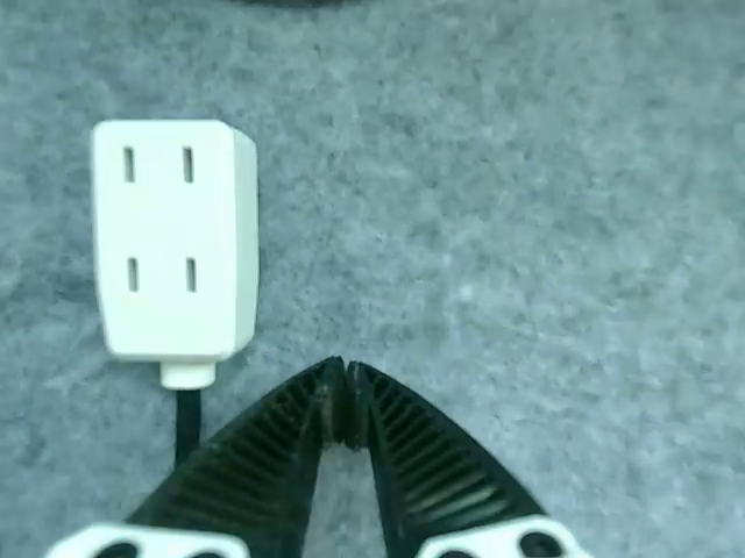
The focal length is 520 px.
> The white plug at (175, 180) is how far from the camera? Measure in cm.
11.1
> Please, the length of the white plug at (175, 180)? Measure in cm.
6.0
